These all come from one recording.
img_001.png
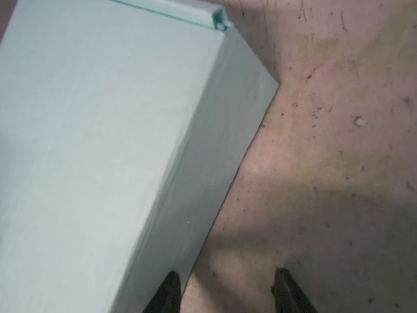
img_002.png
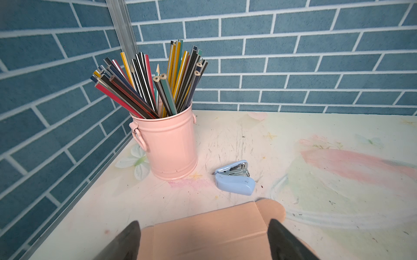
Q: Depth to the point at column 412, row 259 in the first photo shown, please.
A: Seen from the camera, the point at column 412, row 259 in the first photo shown lies at a depth of 8.1 centimetres.
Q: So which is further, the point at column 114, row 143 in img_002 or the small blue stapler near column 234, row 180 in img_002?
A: Of the point at column 114, row 143 in img_002 and the small blue stapler near column 234, row 180 in img_002, the more distant from the viewpoint is the point at column 114, row 143 in img_002.
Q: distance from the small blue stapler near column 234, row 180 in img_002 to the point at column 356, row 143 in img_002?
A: The distance separating the small blue stapler near column 234, row 180 in img_002 and the point at column 356, row 143 in img_002 is roughly 29.3 centimetres.
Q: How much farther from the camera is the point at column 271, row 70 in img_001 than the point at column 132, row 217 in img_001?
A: The point at column 271, row 70 in img_001 sits deeper in the scene than the point at column 132, row 217 in img_001, by 2.8 centimetres.
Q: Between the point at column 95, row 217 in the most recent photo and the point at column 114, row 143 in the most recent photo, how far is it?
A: In the real scene, the point at column 114, row 143 in the most recent photo and the point at column 95, row 217 in the most recent photo are separated by 22.6 centimetres, point to point.
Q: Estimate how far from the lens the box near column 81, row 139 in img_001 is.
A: The z-distance from the camera to the box near column 81, row 139 in img_001 is 9.1 centimetres.
